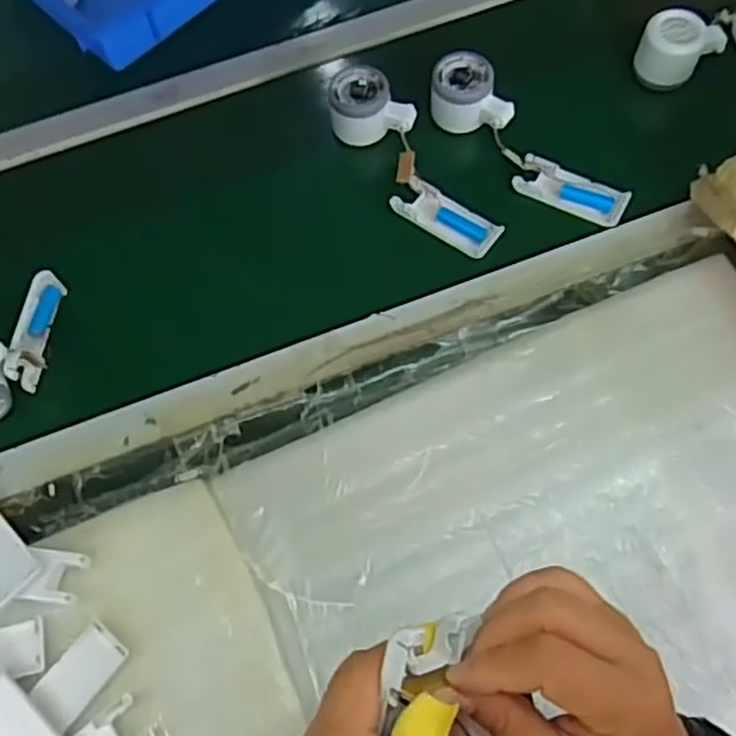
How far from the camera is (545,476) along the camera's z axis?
0.58 metres

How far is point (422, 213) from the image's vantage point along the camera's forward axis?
2.250 feet

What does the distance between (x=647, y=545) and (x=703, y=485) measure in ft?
0.23

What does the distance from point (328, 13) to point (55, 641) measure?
69.4 centimetres

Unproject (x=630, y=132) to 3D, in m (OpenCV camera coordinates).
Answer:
(0.270, -0.243, 0.750)

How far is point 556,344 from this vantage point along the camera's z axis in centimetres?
61.6

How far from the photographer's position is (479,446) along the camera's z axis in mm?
588

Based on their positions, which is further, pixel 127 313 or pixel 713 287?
pixel 127 313

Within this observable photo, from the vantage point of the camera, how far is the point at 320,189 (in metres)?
0.77

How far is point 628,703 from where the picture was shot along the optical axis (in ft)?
0.89

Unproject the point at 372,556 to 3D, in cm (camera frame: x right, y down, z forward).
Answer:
(0.3, 14.8, 56.6)

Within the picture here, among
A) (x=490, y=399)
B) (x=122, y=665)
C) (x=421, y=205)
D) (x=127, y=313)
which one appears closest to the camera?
(x=122, y=665)

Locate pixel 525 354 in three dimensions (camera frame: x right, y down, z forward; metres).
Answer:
(0.134, -0.011, 0.618)

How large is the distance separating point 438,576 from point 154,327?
0.42 m

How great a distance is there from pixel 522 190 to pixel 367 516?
33.8cm

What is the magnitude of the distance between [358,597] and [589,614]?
282mm

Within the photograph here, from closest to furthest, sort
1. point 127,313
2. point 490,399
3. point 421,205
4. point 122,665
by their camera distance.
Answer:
1. point 122,665
2. point 490,399
3. point 421,205
4. point 127,313

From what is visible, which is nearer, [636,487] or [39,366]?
[636,487]

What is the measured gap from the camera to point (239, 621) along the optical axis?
0.55 m

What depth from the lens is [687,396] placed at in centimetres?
60.0

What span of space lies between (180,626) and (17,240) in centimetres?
43.6

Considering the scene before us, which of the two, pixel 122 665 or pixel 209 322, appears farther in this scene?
pixel 209 322

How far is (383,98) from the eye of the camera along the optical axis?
698mm
